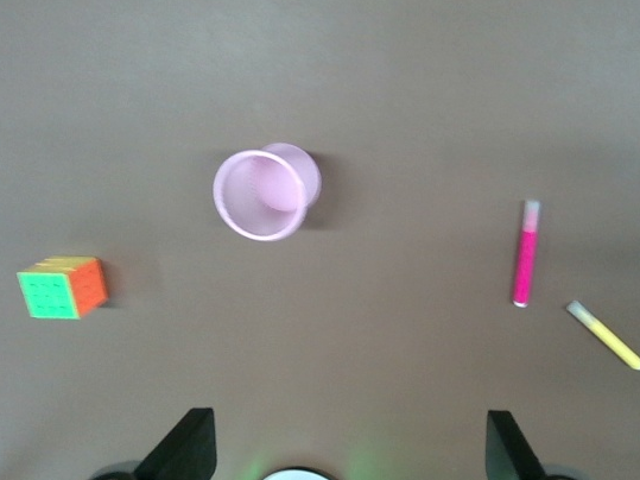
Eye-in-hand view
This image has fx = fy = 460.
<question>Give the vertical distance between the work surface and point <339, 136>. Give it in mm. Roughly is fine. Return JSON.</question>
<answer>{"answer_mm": 0}</answer>
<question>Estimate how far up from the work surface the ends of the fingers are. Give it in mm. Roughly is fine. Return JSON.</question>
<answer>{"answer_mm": 405}</answer>
